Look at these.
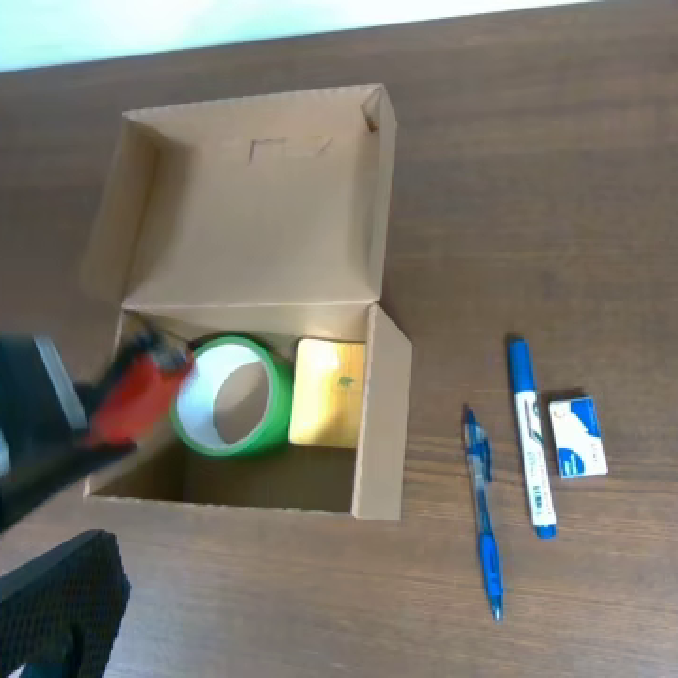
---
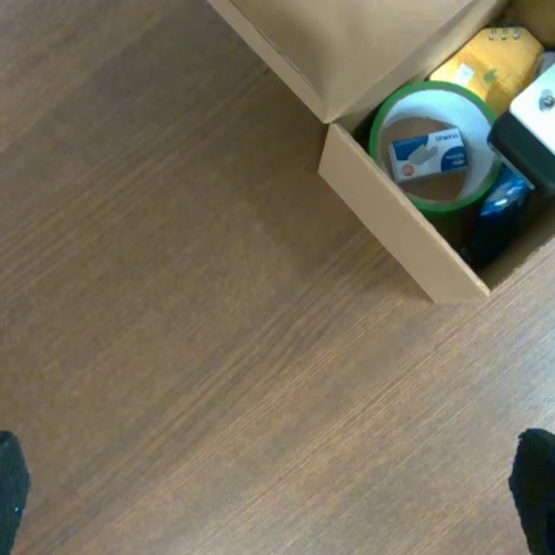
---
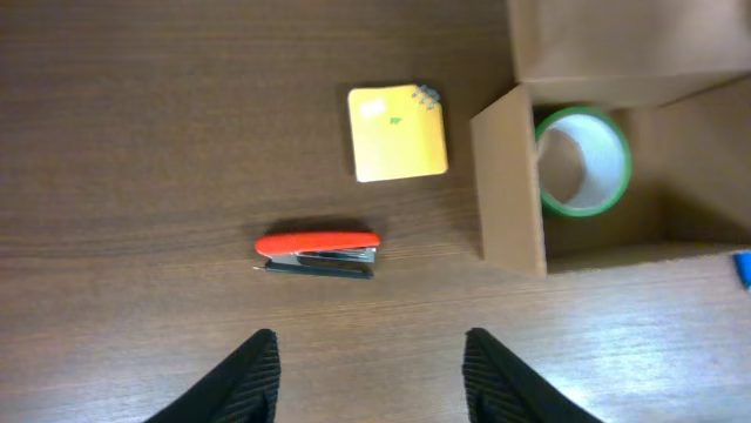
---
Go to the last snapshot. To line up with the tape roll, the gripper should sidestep right.
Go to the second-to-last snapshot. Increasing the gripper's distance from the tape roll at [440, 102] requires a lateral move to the left.
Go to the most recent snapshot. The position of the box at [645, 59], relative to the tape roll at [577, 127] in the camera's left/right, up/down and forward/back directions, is 1 centimeter right, 3 centimeters up and 7 centimeters back.
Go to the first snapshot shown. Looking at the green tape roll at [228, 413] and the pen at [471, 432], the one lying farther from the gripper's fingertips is the green tape roll.
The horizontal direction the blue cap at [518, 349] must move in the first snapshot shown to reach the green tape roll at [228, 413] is left.
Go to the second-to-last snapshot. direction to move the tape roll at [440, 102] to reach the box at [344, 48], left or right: left
